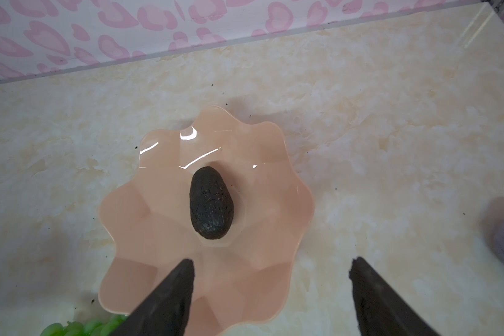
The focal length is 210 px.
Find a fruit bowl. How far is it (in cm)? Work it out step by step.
Location: (244, 262)
Opposite edges: (110, 192), (296, 250)
Size in the image = sqrt((296 - 110)^2 + (250 - 192)^2) = 195 px
Actual size ≈ 23.9 cm
Distance from the camera = focal length * actual size / size in the image = 210 * 23.9 / 195 = 25.7 cm
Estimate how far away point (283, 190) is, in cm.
25.7
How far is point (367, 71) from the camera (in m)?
0.353
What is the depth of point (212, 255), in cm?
26.5
